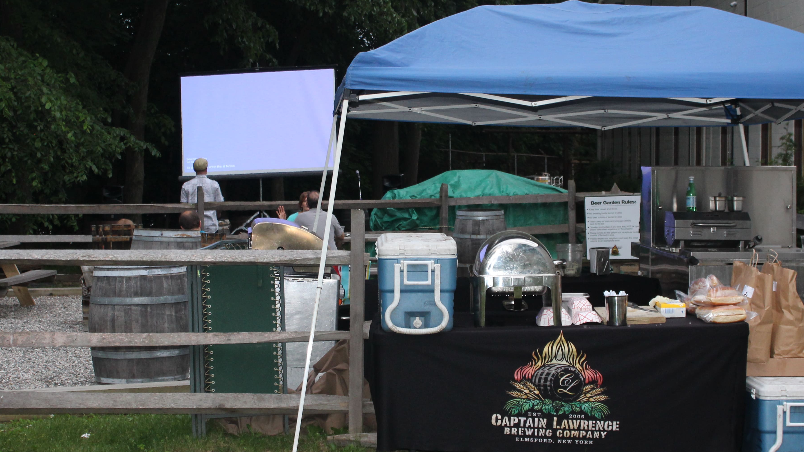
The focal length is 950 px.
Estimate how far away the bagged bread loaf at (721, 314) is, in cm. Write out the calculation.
Edge pixels: (695, 314), (747, 313)
Actual size: about 27.7 cm
Size in pixels = sqrt((747 - 695)^2 + (314 - 313)^2) = 52 px
Distance = focal length * actual size / size in pixels = 950 * 27.7 / 52 = 506.1 cm
